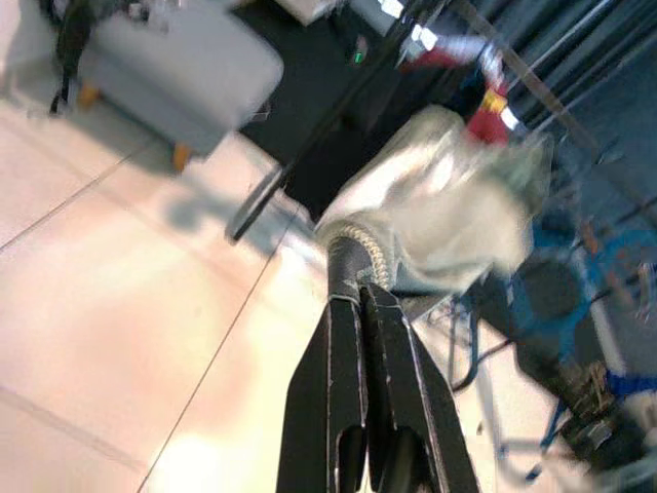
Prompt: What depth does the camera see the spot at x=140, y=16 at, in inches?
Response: 41.5 inches

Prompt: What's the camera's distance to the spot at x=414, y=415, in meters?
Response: 0.068 meters

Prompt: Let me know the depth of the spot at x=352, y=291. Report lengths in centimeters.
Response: 10.3 centimeters

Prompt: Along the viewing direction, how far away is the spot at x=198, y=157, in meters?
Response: 1.154 meters

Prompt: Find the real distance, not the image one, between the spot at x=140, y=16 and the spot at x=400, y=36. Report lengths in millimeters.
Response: 660 millimeters

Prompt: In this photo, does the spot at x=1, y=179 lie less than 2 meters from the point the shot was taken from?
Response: yes

